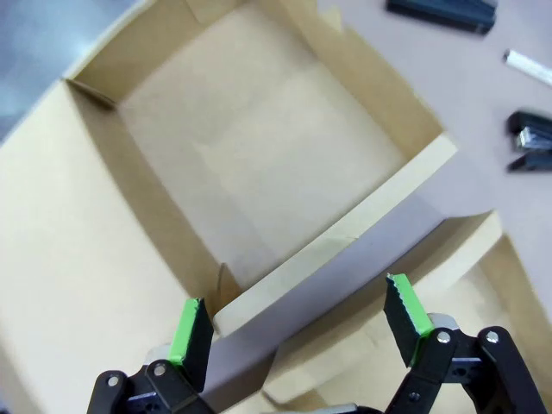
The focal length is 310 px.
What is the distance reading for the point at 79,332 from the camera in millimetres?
176

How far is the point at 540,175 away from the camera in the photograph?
237mm

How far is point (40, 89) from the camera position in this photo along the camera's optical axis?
0.313 m

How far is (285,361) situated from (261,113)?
0.205 meters

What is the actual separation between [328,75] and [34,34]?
18.20 inches

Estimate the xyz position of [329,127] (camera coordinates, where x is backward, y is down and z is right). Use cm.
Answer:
(-26.3, -7.3, 4.6)

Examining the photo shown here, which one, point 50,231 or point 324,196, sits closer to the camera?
point 50,231

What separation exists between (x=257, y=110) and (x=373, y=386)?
27.3 cm

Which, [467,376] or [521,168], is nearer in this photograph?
[467,376]

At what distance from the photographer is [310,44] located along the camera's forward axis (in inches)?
10.10

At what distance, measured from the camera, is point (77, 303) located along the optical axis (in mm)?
180

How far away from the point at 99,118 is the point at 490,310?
15.67 inches

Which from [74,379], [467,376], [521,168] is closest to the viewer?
[467,376]

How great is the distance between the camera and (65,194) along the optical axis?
0.628 feet

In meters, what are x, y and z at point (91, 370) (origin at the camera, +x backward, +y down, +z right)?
(-0.172, 0.111, -0.128)

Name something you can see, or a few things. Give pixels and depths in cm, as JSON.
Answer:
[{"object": "box wall", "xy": [335, 235], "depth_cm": 17.1}]

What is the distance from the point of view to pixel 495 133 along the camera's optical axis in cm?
24.5

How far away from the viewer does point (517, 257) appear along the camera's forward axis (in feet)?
0.565
